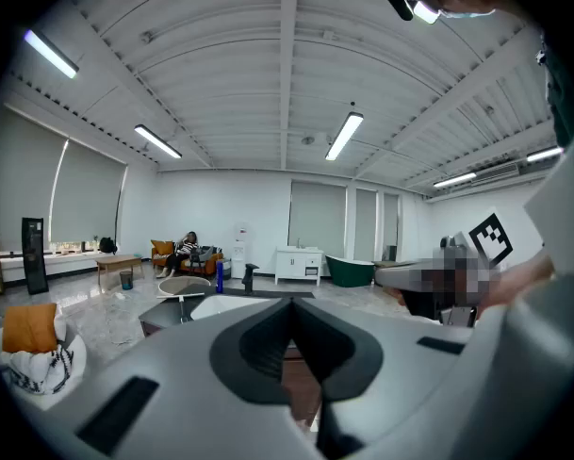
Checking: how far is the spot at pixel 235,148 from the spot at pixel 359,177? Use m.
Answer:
3.04 m.
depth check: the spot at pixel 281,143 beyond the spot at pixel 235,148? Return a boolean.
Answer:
False
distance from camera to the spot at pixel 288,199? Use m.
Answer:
3.43 m.
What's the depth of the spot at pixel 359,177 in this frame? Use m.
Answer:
3.29 m.
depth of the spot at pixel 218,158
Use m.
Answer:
3.10 m.
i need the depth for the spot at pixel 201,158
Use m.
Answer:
2.69 m.
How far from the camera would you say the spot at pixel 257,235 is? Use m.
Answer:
3.36 m.
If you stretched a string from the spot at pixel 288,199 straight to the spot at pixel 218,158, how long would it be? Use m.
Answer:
2.03 m.
